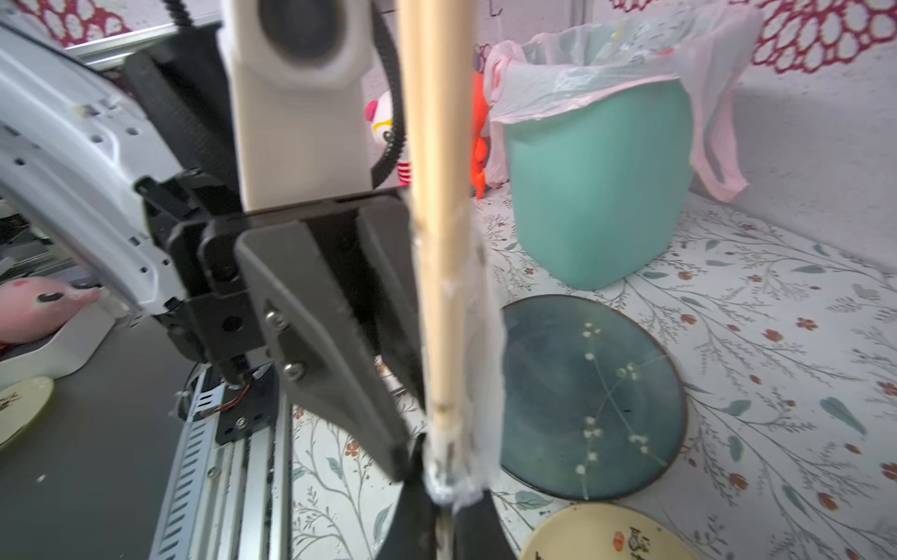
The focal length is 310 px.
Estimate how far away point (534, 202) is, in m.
0.413
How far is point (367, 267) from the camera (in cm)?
11.3
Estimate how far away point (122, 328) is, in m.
0.590
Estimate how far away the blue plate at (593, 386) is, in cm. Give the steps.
Physical size ~ 20.1 cm
Opposite edges: (593, 500), (595, 302)
Size in pixels = sqrt((595 - 593)**2 + (500 - 302)**2) = 198 px
Depth = focal length * physical size / size in pixels = 310 * 20.1 / 198 = 31.5 cm
